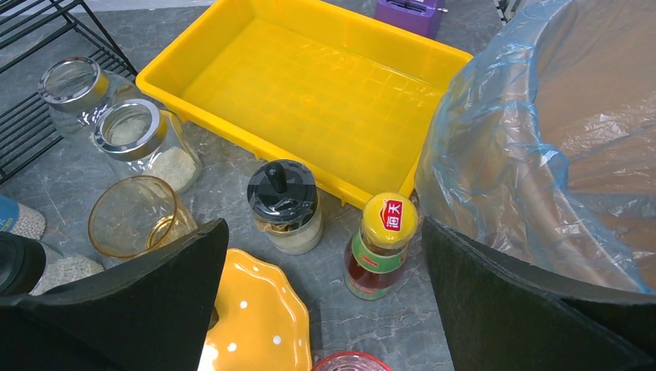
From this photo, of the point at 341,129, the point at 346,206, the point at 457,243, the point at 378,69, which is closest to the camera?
the point at 457,243

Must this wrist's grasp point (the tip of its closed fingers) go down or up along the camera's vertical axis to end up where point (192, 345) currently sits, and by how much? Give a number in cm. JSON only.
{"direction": "down", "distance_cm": 3.6}

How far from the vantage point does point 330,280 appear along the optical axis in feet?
1.20

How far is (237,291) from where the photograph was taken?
0.36 meters

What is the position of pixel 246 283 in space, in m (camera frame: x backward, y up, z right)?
(-0.358, -0.104, -0.086)

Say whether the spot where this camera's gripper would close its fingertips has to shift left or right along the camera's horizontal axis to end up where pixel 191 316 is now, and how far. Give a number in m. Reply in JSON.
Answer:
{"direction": "left", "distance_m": 0.043}

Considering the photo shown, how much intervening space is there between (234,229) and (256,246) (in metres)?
0.04

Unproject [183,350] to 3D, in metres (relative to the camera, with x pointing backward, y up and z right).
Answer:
(-0.104, -0.052, -0.045)

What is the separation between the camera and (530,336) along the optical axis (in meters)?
0.07

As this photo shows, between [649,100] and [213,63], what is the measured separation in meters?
0.51

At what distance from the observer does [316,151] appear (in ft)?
1.43

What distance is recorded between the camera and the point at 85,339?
6.3 cm

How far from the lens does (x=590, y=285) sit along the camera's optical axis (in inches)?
2.87

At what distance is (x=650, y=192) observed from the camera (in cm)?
26.8

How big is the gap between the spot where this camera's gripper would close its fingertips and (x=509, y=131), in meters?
0.10

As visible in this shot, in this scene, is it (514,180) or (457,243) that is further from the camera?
(514,180)

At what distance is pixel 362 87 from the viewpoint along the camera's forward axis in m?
0.48

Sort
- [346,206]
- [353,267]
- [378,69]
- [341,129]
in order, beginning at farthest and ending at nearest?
[378,69], [341,129], [346,206], [353,267]

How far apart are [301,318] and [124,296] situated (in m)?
0.28

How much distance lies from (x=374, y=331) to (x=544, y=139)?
248 millimetres

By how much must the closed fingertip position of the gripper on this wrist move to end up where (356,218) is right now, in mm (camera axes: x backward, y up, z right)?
(-247, -21, 37)

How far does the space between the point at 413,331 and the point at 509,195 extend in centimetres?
23.7

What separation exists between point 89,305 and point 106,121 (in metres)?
0.34

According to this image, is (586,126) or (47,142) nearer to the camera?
(586,126)

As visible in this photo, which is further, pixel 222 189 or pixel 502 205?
pixel 222 189

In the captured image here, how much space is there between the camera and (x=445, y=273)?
120 millimetres

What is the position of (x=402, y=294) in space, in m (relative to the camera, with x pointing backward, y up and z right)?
(-0.357, -0.116, 0.082)
